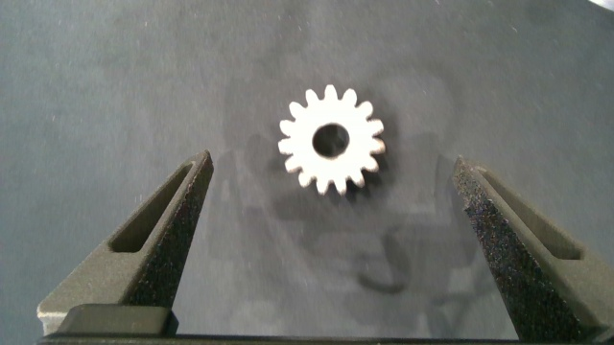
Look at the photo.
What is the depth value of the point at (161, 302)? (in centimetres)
Somewhere near 8.2 centimeters.
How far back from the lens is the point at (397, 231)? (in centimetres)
Maybe 15.5 centimeters.
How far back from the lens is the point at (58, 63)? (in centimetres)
14.9 centimeters from the camera.
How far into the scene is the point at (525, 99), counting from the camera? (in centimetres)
About 14.2 centimeters from the camera.
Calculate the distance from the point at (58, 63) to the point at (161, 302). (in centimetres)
I'd say 13.7 centimeters.
